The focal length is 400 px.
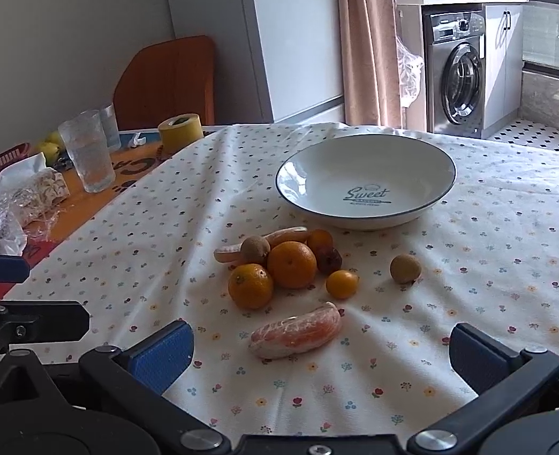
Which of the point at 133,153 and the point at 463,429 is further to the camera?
the point at 133,153

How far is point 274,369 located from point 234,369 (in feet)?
0.11

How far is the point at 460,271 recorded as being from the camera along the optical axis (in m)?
0.34

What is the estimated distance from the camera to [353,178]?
499mm

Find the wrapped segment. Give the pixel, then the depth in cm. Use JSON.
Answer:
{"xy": [297, 330], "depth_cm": 29.0}

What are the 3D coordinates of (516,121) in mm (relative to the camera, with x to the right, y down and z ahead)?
(1665, -759, 2399)

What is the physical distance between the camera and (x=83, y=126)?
1.907ft

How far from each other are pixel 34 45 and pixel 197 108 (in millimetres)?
661

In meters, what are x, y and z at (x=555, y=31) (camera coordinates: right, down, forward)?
(1.871, -1.381, 2.026)

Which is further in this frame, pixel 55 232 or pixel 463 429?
pixel 55 232

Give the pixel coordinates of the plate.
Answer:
(436, 191)

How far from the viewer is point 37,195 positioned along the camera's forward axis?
58.7cm

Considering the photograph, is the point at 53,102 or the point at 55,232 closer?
the point at 55,232

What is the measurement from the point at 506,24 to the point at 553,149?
0.84m

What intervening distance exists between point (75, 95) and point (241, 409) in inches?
54.07

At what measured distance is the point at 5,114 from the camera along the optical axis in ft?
3.61

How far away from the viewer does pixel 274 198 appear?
50.2 centimetres

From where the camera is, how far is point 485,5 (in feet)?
5.66

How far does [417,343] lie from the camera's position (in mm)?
279
